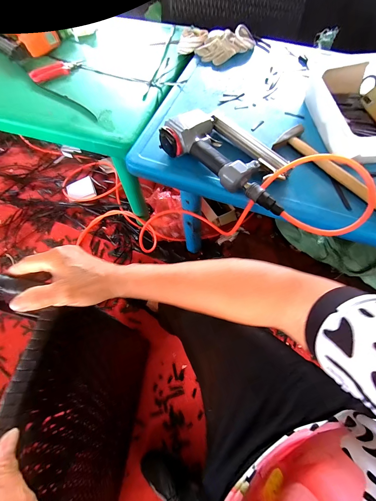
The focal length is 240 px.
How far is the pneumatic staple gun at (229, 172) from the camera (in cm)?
47.0
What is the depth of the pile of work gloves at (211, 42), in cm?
68.1
